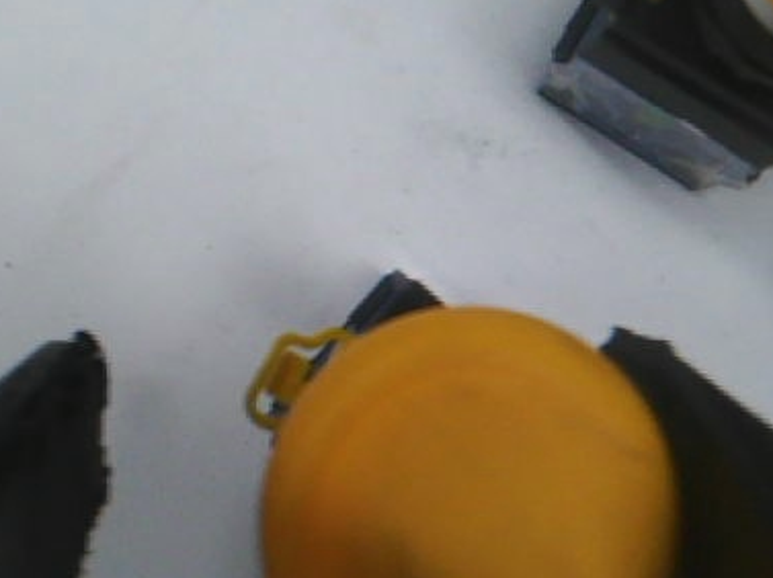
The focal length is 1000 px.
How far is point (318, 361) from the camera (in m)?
0.156
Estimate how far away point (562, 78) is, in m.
0.160
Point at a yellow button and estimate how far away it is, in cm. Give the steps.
Position in the image: (472, 507)
Endpoints: (263, 510), (675, 510)
Size in the image = 675 - 263 = 412 px
Physical size ≈ 3.9 cm
Distance = focal length * physical size / size in the image = 1000 * 3.9 / 412 = 9.5 cm
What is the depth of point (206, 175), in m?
0.166
